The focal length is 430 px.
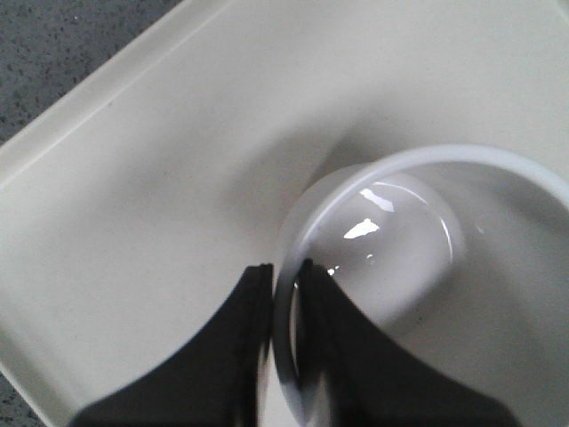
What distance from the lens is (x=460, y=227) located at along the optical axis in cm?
18.0

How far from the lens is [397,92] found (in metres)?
0.205

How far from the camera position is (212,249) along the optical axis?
20.2 cm

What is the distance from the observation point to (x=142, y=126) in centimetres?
20.1

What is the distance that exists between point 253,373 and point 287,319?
0.123 ft

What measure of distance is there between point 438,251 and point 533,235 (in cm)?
4.8

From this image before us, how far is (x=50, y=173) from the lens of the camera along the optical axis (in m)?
0.198

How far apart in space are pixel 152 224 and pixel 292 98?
3.44 inches

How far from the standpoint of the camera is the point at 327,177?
0.200 m

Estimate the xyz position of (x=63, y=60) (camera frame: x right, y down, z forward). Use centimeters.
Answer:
(-10.2, -6.1, 20.2)

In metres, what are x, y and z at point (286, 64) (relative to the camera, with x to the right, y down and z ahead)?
(0.001, -0.060, 0.204)

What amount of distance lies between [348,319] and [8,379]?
0.567 ft

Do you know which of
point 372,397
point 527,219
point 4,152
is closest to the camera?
point 372,397

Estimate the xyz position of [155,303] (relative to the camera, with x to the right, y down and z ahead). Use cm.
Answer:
(-5.9, 5.0, 20.0)

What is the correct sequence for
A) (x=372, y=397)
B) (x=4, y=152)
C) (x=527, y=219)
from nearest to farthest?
(x=372, y=397), (x=527, y=219), (x=4, y=152)

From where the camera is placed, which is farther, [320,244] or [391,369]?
[320,244]

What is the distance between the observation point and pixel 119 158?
0.200 m

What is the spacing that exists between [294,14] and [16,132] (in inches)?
5.47

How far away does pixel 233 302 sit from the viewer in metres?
0.096

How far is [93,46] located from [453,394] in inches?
8.02

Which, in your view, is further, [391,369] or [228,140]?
[228,140]

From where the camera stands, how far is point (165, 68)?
201 millimetres

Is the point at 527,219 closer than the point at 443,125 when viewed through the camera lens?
Yes
